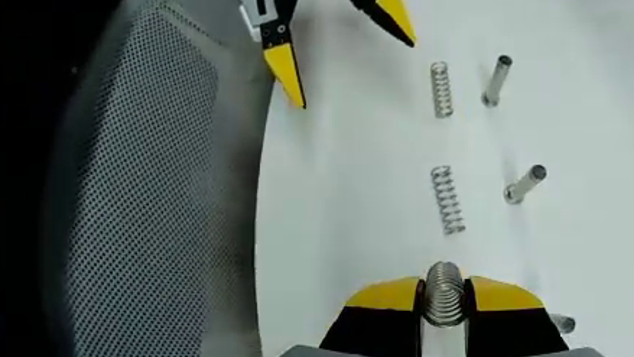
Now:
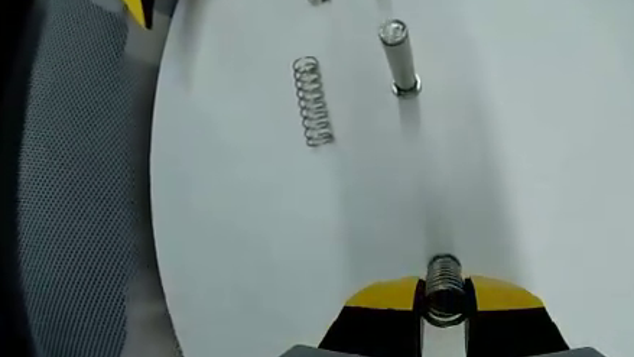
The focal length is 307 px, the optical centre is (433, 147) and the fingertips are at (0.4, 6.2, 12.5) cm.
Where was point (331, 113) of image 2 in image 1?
[460, 209]
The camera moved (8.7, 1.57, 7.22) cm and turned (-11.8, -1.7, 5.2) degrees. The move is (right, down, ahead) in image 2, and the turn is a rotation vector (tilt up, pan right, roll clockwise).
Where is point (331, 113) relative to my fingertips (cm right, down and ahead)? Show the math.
Match in image 1: (460, 209)
Lens distortion: small
Without the rotation = (460, 209) rotated by (11.8, 1.7, -5.2) degrees = (471, 142)
Shift in x = 471 - 331 = 140 px
Pixels from centre = 471 - 433 = 38 px
Depth = (focal length * move right - pixels from centre * move ahead) / shift = (307 * 8.7 - 38 * 7.22) / 140 = (2670.9 - 274.36) / 140 = 2396.54 / 140 = 17.1 cm
Right of the camera ≈ -6.0 cm
Down from the camera ≈ -2.0 cm
Offset = (right, down, depth) - fingertips = (-6.0, -2.0, 17.1) - (0.4, 6.2, 12.5) = (-6.4, -8.2, 4.6) cm
Would the fingertips close on that exact spot? no
